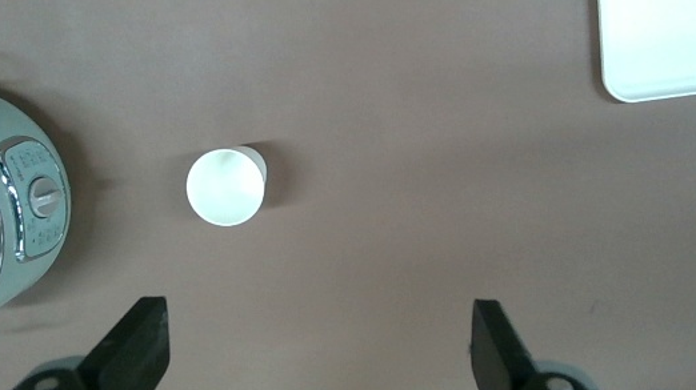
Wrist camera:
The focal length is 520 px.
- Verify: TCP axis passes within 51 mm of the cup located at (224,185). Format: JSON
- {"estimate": false}
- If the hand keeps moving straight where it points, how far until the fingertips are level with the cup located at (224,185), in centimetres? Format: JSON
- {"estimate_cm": 34.4}
